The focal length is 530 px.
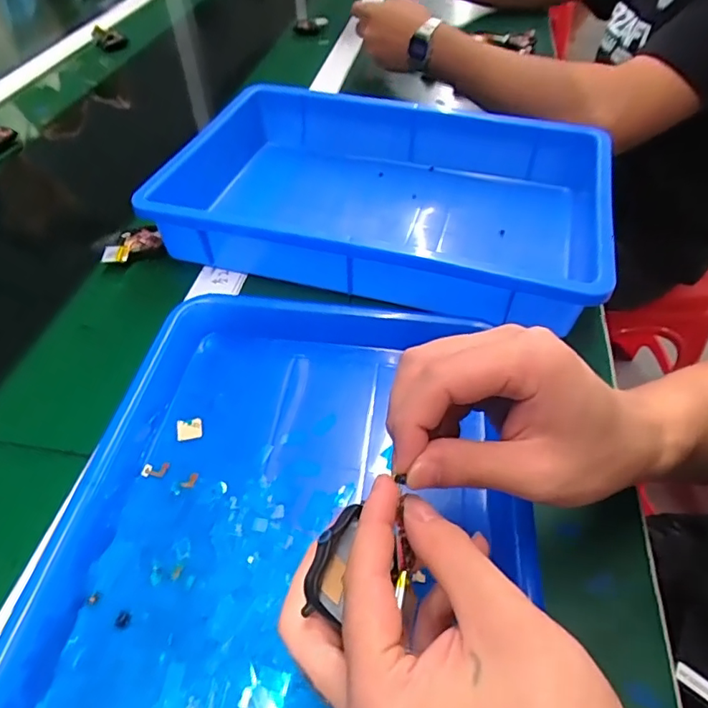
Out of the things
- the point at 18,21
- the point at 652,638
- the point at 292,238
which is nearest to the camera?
the point at 652,638

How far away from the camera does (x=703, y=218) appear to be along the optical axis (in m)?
0.710

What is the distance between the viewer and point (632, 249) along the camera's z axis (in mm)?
757

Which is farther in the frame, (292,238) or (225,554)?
(292,238)

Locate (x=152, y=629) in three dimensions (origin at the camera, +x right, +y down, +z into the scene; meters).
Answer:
(-0.101, 0.139, 0.266)

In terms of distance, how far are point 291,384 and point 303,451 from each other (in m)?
0.058

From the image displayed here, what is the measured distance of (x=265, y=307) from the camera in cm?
39.0

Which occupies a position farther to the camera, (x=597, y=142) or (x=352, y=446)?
(x=597, y=142)

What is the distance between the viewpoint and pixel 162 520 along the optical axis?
0.998 feet

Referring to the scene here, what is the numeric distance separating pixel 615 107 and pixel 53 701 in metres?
0.626

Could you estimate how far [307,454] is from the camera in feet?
1.094

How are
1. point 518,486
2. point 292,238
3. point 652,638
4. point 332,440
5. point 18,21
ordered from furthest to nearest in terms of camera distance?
point 18,21, point 292,238, point 332,440, point 652,638, point 518,486

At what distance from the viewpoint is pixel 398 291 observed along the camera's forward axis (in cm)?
41.2

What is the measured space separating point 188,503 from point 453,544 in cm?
17.8

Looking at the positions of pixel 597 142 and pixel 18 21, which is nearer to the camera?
pixel 597 142

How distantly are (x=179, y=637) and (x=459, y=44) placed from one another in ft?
2.045

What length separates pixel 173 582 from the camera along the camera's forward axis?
11.10 inches

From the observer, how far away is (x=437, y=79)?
26.63 inches

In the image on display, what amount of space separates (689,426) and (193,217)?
1.157 ft

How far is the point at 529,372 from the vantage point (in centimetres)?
20.6

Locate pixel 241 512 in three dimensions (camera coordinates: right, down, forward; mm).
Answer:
(-66, 92, 307)

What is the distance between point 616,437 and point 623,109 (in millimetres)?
435

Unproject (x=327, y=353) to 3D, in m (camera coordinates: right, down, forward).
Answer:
(-0.019, 0.000, 0.393)
